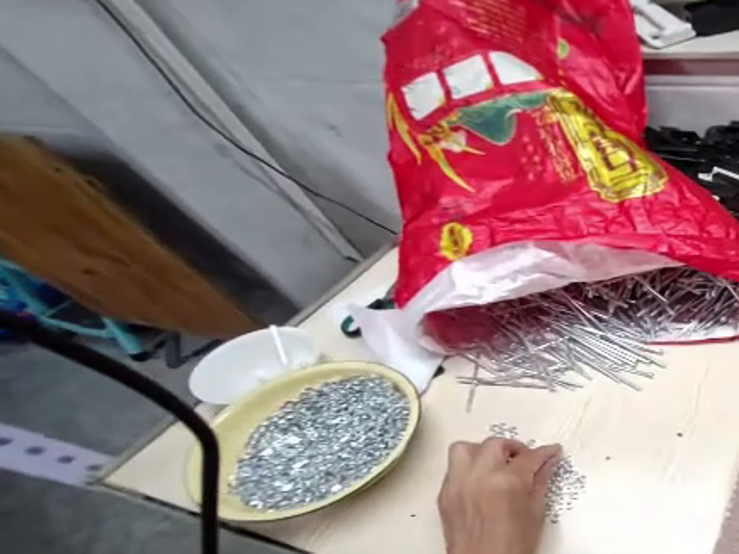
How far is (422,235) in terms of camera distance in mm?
586

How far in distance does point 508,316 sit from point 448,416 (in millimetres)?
143

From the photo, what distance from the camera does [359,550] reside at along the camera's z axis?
410 mm

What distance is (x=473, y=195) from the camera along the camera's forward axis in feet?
1.941

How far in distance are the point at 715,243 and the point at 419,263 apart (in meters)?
0.273

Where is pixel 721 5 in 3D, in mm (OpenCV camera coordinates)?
(424, -477, 652)

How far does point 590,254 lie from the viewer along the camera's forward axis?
431mm

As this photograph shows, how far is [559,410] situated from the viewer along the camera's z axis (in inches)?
17.36

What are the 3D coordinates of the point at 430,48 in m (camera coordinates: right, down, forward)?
(0.070, -0.320, 0.661)

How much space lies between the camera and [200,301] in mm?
1527

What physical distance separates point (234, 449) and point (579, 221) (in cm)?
39.1

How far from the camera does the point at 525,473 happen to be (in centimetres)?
33.9

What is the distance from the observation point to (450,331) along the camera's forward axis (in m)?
0.571

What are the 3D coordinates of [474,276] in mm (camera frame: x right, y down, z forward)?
(79, -4, 466)

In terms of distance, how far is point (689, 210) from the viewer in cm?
45.0
